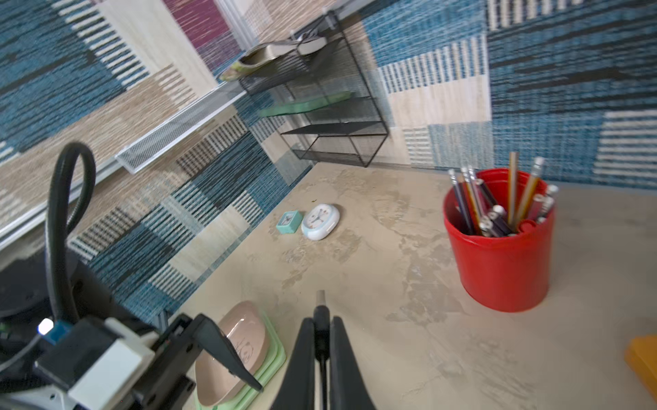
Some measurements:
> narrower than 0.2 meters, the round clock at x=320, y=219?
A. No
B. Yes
B. Yes
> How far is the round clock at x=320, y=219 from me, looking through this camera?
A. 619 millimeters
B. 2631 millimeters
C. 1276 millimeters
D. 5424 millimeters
A. 619 millimeters
